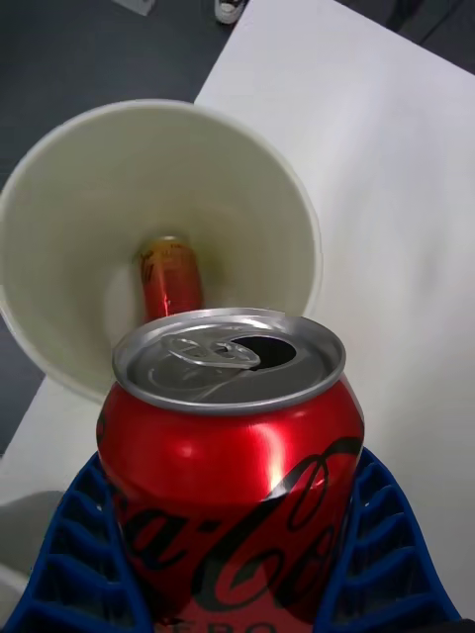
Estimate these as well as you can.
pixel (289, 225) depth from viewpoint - 0.289 metres
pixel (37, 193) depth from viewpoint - 0.265 metres
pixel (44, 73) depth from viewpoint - 1.353 metres
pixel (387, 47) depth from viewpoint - 0.619 metres
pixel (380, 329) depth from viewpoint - 0.519 metres
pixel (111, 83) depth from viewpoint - 1.376 metres
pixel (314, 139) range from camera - 0.561 metres
